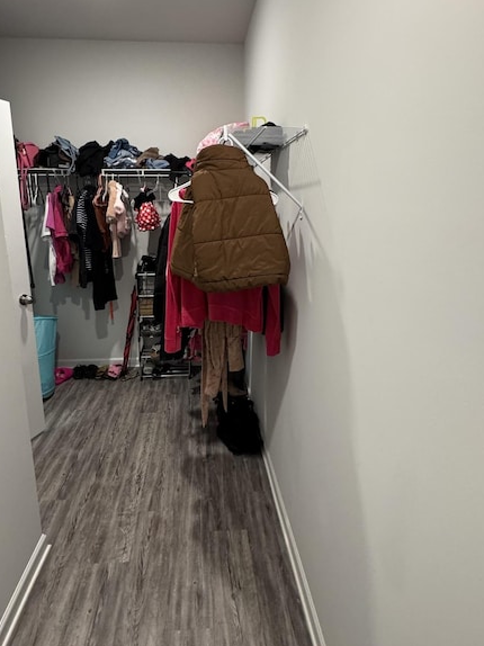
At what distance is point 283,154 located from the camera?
1.80m

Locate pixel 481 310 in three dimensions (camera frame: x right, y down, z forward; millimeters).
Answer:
(353, -23, 591)

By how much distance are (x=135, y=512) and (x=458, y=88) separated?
7.04 feet

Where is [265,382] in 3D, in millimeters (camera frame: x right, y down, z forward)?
(129, 345, 2360)

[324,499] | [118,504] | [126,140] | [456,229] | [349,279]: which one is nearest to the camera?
[456,229]

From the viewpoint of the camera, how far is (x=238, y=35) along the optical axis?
3072 mm

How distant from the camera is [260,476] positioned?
232 cm

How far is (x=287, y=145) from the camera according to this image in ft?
5.58

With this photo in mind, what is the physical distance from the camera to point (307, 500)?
155 cm

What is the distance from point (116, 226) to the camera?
10.5ft

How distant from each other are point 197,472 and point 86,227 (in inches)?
84.6

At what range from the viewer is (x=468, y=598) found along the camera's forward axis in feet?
2.15

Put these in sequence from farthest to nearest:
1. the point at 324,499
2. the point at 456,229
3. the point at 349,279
the point at 324,499 > the point at 349,279 > the point at 456,229

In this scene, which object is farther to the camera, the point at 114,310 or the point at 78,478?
the point at 114,310

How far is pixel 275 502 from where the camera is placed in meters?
2.09

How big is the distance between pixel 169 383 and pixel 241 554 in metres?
1.93

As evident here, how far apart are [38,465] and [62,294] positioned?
175cm

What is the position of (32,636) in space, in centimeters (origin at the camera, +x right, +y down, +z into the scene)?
(-77, 114, 144)

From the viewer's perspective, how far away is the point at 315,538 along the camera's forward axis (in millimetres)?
1457

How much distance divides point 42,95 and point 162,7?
53.8 inches

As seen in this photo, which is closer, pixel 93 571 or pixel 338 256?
pixel 338 256

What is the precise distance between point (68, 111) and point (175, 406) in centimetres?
278

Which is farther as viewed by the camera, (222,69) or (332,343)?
(222,69)
